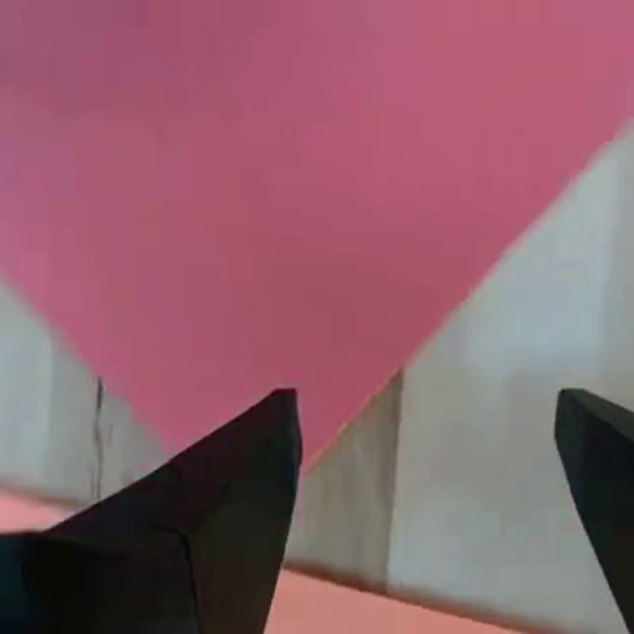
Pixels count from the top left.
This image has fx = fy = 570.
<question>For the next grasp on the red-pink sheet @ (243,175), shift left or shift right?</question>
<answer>Left, no doubt.</answer>
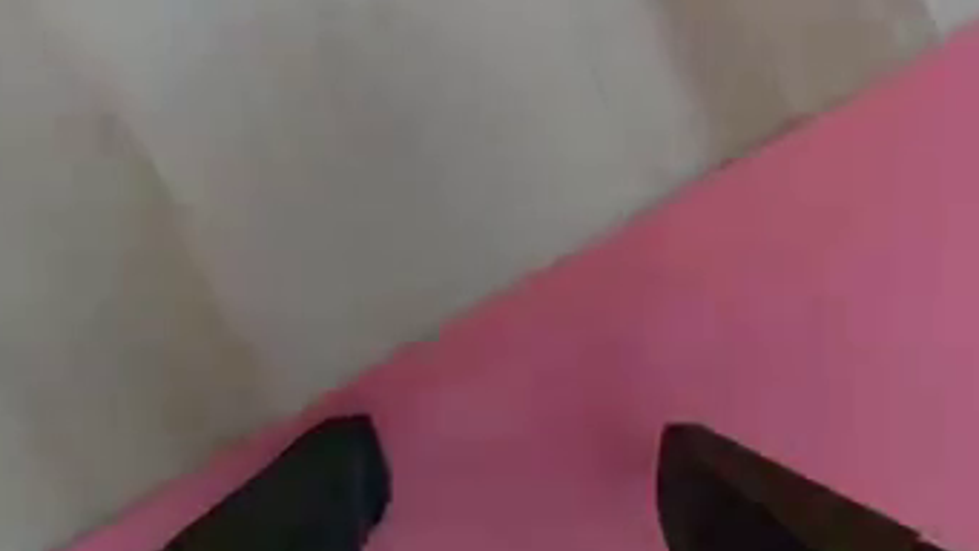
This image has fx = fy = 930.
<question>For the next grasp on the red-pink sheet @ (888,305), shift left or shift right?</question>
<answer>Right, no doubt.</answer>
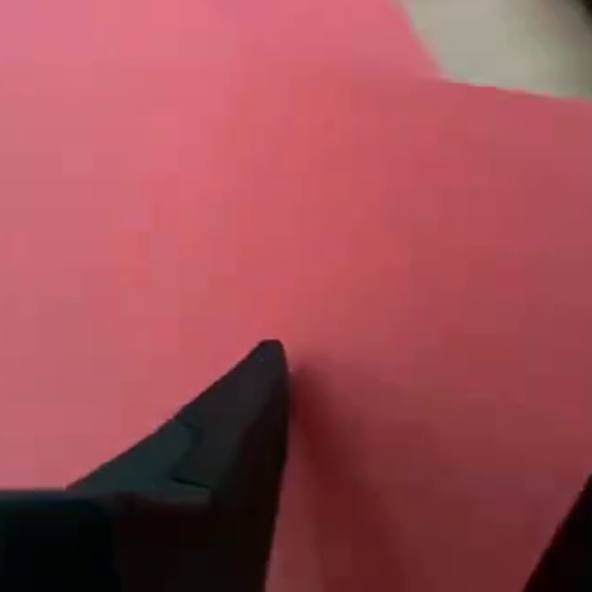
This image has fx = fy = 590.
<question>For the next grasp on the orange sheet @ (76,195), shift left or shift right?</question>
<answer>Left, no doubt.</answer>
